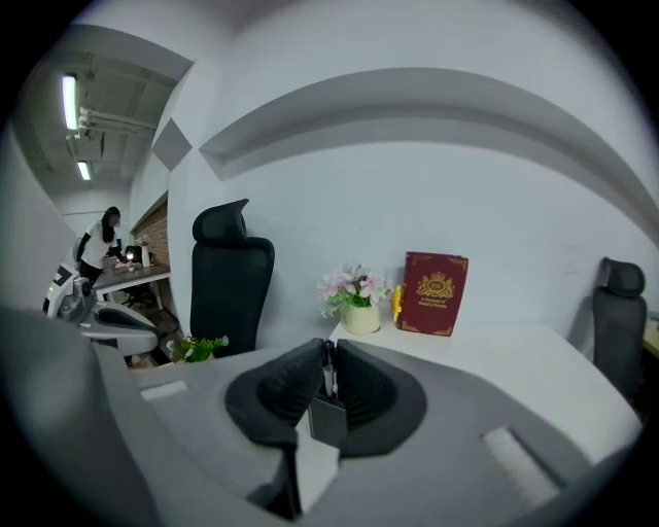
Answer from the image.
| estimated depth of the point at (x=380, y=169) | 43.6cm |
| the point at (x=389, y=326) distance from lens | 43.0cm |
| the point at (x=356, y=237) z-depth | 49.9cm |
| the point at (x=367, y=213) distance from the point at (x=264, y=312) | 63.6cm |
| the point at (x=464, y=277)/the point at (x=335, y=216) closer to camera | the point at (x=464, y=277) |
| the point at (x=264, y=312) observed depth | 70.5cm |
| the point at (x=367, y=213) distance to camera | 47.5cm |
